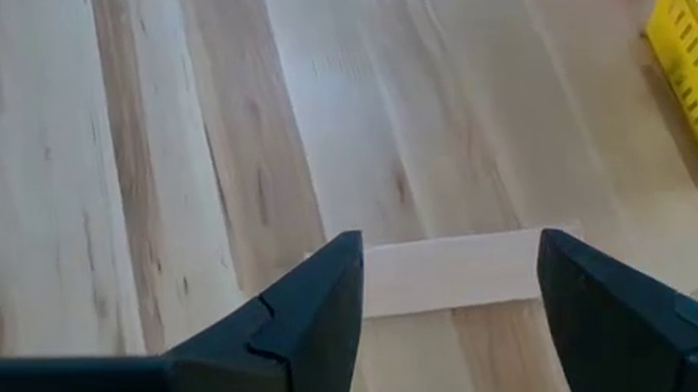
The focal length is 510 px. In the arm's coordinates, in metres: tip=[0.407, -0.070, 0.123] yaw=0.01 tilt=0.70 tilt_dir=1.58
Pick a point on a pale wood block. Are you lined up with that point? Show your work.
Pale wood block: at (449, 267)
Going straight down, the gripper lands at: (429, 301)
Gap right in the image: about 0.010 m
Gap up in the image: about 0.015 m
Image right, in the arm's axes = (cos(yaw), sin(yaw)) = (cos(0.01), sin(0.01)) = (1.000, 0.010)
Image up, in the arm's axes = (-sin(yaw), cos(yaw)) = (-0.010, 1.000)
Move = gap right * image right + gap up * image up = 0.010 * (1.000, 0.010) + 0.015 * (-0.010, 1.000) = (0.010, 0.015) m
Goal = tip + move = (0.407, -0.070) + (0.010, 0.015) = (0.417, -0.055) m
Distance to move = sqrt(0.010^2 + 0.015^2) = 0.018 m
Lined up (within 0.02 m)? 0.018 < 0.02, so yes
